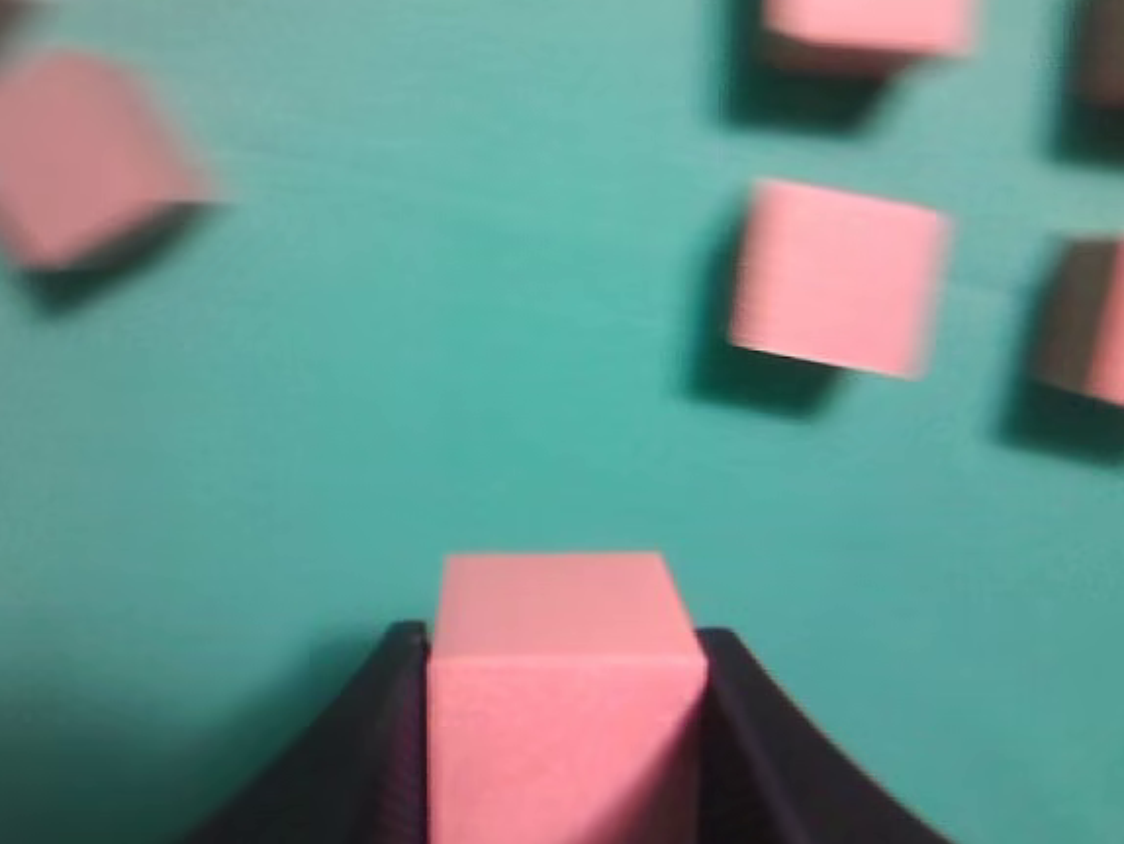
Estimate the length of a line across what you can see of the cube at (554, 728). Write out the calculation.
Physical size ≈ 2.9 cm
Endpoints: (427, 728), (696, 728)
Apparent size = 696 - 427 = 269 px
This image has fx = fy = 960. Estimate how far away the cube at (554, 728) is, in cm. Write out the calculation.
Depth = focal length · physical size / apparent size = 960 · 2.9 / 269 = 10.3 cm
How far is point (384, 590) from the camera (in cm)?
21.6
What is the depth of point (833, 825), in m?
0.076
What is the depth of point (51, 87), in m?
0.168
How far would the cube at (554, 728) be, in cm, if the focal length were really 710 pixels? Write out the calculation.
Depth = focal length · physical size / apparent size = 710 · 2.9 / 269 = 7.7 cm
